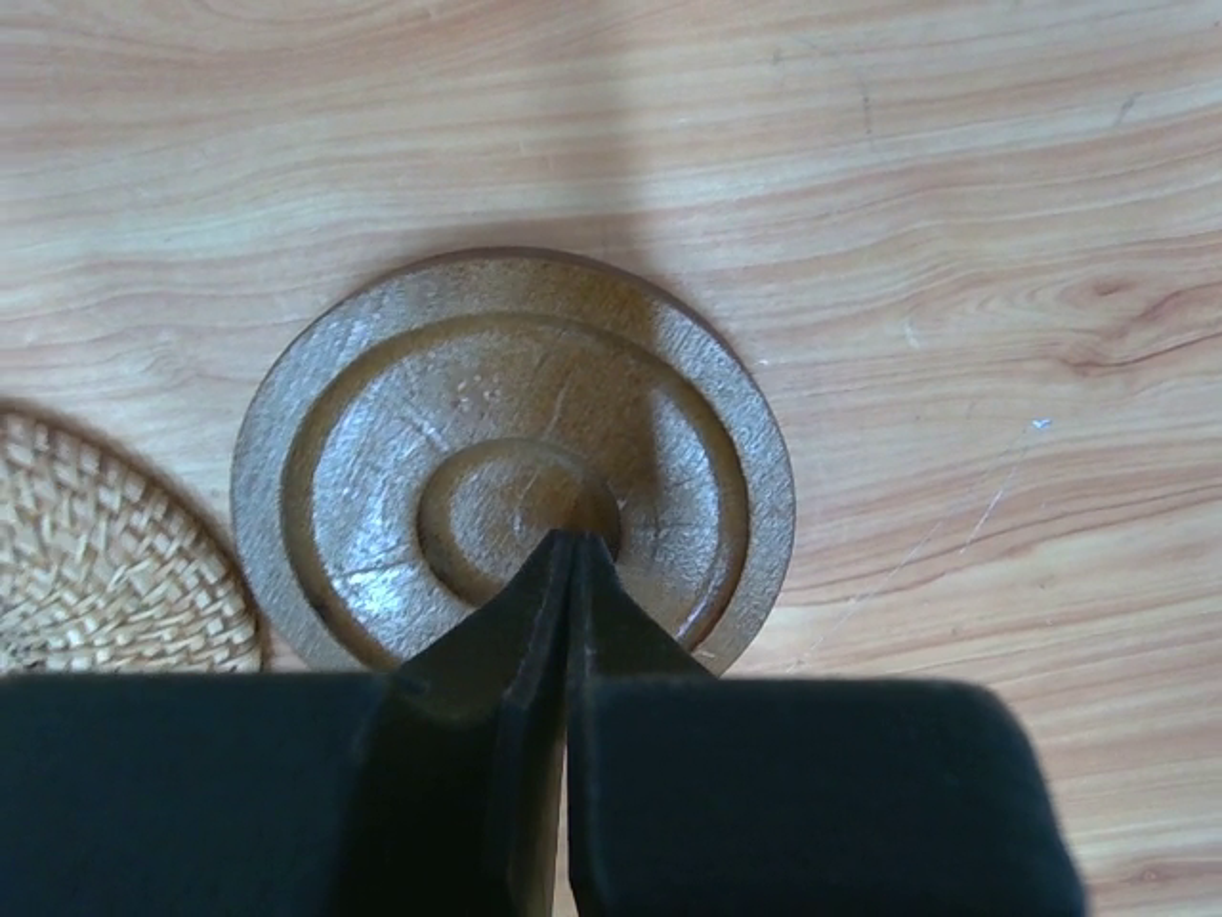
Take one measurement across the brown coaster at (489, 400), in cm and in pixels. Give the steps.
Physical size ≈ 10.6 cm
Edges: (237, 457), (787, 462)
Apparent size = √((787 - 237)² + (462 - 457)²) = 550 px
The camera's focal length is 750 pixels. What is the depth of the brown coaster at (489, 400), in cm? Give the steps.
Distance from the camera = focal length · physical size / apparent size = 750 · 10.6 / 550 = 14.5 cm
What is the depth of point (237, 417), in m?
0.145
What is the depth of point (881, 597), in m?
0.167
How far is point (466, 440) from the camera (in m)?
0.141
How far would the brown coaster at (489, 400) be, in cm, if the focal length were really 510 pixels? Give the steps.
Distance from the camera = focal length · physical size / apparent size = 510 · 10.6 / 550 = 9.8 cm
